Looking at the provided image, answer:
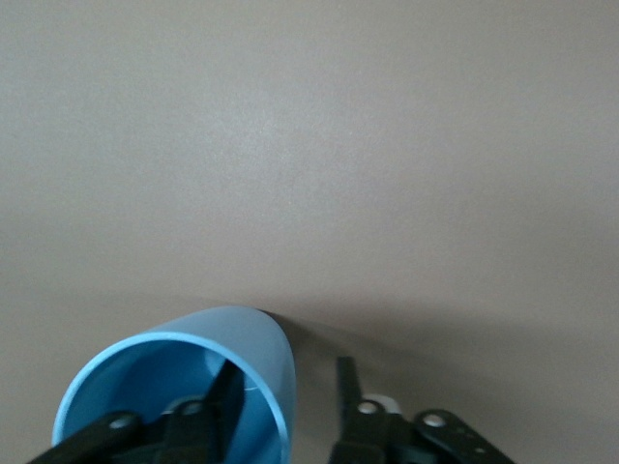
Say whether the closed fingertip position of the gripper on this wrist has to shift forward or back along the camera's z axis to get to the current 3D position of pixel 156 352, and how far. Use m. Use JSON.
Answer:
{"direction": "forward", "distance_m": 0.019}

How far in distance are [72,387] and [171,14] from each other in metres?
0.202

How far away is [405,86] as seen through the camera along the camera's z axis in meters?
0.212

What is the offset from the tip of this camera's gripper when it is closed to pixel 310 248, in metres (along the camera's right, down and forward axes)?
(0.009, -0.055, 0.056)

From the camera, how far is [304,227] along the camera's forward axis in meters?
0.220

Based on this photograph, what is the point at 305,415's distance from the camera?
0.740ft

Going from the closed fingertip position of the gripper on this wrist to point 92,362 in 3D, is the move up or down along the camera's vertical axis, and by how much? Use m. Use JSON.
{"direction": "up", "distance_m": 0.018}

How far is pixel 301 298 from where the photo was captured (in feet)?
0.727

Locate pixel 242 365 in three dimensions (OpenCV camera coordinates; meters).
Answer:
(-0.025, 0.046, 0.131)

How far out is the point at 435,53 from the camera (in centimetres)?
21.1

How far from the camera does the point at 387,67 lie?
0.212 meters

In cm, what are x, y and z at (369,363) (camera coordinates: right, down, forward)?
(3.4, 7.6, 22.2)

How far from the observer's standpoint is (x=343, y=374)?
0.142 m

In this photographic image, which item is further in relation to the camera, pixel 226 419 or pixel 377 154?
pixel 377 154

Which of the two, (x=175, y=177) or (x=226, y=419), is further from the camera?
(x=175, y=177)

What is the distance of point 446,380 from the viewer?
0.722 ft

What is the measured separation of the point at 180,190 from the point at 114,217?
44 mm

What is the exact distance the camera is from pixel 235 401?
0.146 metres

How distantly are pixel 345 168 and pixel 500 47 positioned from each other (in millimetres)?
110

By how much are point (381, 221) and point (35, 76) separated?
224 millimetres

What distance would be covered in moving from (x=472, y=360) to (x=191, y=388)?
6.32 inches

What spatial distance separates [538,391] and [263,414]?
16.0 centimetres

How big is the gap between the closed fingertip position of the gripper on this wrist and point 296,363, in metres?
0.061

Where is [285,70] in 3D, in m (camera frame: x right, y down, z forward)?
(-0.015, -0.096, 0.215)
